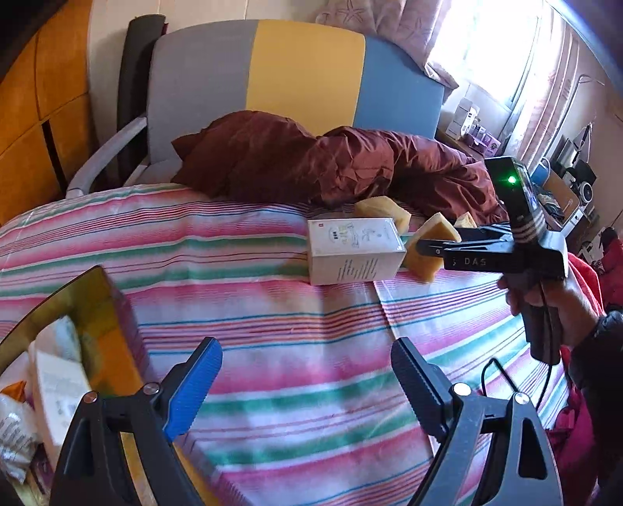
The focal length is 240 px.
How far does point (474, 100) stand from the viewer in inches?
33.01

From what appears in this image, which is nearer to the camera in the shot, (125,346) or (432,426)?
(432,426)

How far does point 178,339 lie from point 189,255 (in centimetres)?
9.6

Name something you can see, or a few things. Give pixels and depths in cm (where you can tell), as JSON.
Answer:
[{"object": "chair", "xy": [304, 74], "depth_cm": 58.7}, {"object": "white carton", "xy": [58, 382]}, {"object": "crinkly packet", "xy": [16, 436]}, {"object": "gold tray", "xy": [97, 284]}]

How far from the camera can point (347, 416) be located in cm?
17.6

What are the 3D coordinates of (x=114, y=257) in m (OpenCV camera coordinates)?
(-0.239, -0.018, 0.229)

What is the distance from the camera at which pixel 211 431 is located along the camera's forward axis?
150mm

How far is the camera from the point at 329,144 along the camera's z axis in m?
0.250

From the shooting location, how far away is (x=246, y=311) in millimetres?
220

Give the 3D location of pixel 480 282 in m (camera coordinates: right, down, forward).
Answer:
(0.286, 0.017, 0.317)

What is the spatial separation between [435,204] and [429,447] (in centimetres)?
35.3

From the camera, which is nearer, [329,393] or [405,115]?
[329,393]

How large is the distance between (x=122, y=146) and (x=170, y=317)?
66.9 cm

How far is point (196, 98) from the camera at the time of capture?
0.585 m

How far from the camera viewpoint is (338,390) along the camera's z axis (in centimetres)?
19.0

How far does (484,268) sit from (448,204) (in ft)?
0.735

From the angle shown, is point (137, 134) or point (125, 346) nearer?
point (125, 346)

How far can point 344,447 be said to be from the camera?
0.520 ft
